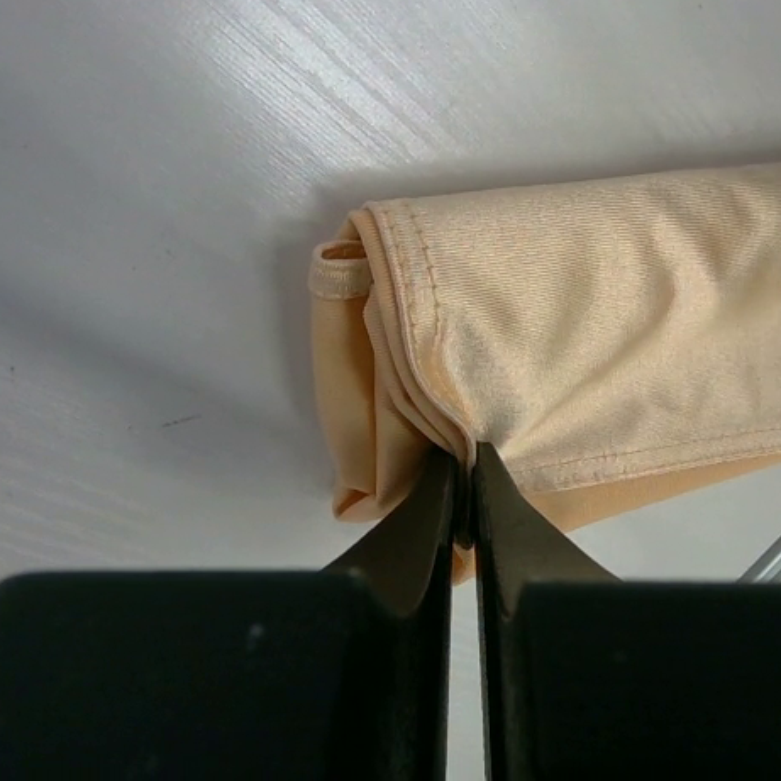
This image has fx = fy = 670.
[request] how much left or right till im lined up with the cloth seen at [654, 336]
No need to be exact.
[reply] The left-right offset of the cloth with respect to the end effector is 2 inches to the right.
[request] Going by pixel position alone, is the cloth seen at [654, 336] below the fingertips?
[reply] No.
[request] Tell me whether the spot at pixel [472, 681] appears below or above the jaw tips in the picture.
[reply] In the picture, the spot at pixel [472, 681] is below the jaw tips.
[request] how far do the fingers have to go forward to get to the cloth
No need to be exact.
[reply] Depth-wise, along the approach, the cloth lies in front of the fingers by 1 inch.
